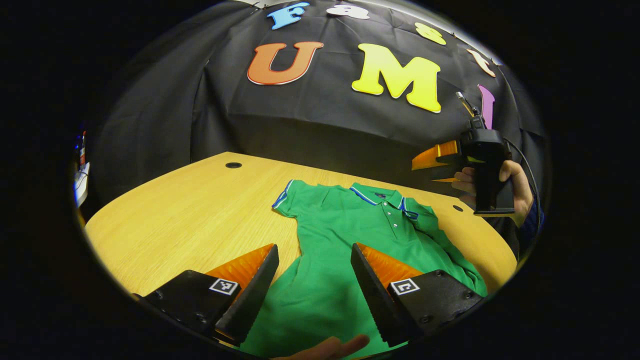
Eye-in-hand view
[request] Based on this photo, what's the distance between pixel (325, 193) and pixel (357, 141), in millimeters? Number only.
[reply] 251
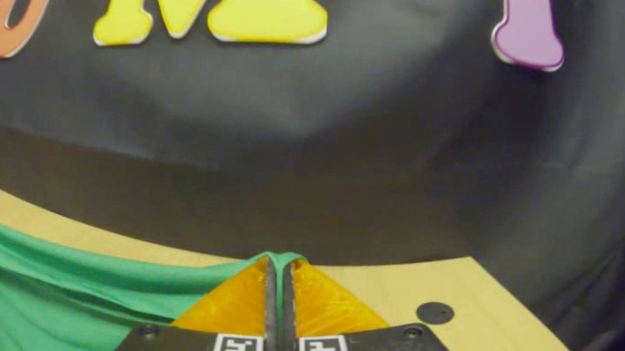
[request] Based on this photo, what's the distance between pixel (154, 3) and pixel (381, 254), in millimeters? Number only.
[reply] 517
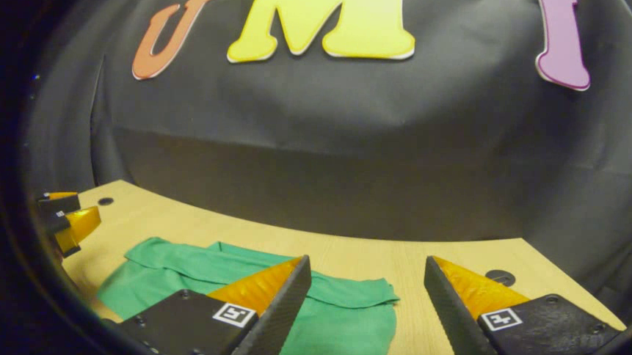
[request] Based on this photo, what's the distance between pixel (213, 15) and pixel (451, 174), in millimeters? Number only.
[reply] 614
